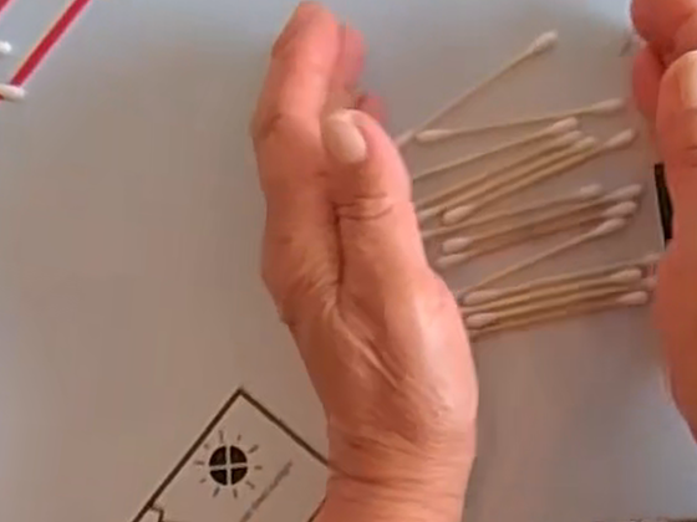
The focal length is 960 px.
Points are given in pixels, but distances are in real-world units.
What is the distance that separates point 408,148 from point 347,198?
0.081m

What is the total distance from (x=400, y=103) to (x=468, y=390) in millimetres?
120

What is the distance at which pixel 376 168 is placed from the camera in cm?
26.3

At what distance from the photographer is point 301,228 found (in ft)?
0.886

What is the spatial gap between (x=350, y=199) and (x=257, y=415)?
112 mm

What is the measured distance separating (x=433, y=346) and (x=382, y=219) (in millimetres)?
37

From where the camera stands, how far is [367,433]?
26.8 cm

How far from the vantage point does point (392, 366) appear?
258 millimetres

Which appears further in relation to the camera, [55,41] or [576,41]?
[55,41]

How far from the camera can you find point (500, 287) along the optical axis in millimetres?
331

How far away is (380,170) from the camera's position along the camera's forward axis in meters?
0.264

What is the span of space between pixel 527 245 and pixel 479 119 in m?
0.048

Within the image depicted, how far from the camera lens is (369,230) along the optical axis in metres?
0.261

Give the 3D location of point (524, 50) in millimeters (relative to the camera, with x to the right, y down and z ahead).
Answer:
(63, -75, 338)

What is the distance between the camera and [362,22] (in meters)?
0.351

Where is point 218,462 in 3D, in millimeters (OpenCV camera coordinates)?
(-46, 72, 346)

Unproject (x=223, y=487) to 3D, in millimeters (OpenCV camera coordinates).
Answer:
(-44, 81, 345)

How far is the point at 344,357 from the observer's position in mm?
263

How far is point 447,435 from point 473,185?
10.6 centimetres
